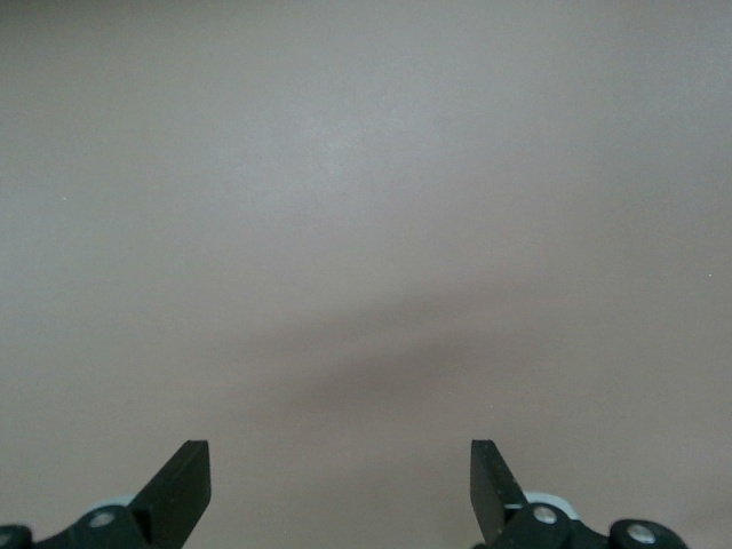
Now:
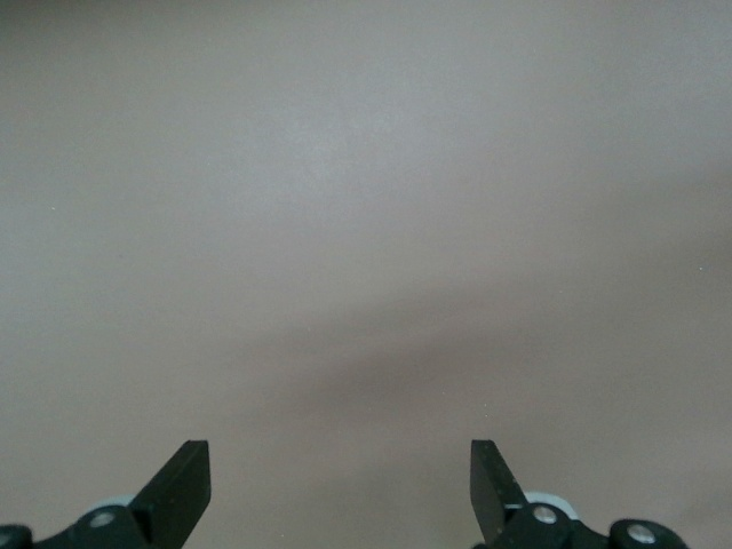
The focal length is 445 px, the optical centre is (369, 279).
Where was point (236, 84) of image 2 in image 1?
[251, 77]
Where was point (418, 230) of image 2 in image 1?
[429, 229]
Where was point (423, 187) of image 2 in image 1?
[436, 186]
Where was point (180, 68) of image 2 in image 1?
[195, 59]
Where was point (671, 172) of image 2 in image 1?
[683, 178]
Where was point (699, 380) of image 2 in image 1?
[703, 386]
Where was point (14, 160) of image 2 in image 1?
[26, 148]
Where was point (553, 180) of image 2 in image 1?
[565, 183]
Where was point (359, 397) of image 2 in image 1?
[365, 394]
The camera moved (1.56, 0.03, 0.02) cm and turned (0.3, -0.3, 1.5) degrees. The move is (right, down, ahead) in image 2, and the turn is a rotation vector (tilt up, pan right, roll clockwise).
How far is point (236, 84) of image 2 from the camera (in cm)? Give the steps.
Match in image 1: (251, 77)
Lens distortion: small
Corrected for the turn = (251, 77) rotated by (-0.3, 0.3, -1.5) degrees = (249, 83)
Shift in x = 249 - 236 = 13 px
Pixels from centre = 249 - 369 = -120 px
Depth = (focal length × move right - pixels from centre × move ahead) / shift = (445 × 1.56 - (-120) × 0.02) / 13 = (694.2 - (-2.4)) / 13 = 696.6 / 13 = 53.6 cm
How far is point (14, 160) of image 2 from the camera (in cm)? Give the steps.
Match in image 1: (26, 148)
Lens distortion: small
Corrected for the turn = (26, 148) rotated by (-0.3, 0.3, -1.5) degrees = (27, 160)
Shift in x = 27 - 14 = 13 px
Pixels from centre = 27 - 369 = -342 px
Depth = (focal length × move right - pixels from centre × move ahead) / shift = (445 × 1.56 - (-342) × 0.02) / 13 = (694.2 - (-6.84)) / 13 = 701.04 / 13 = 53.9 cm
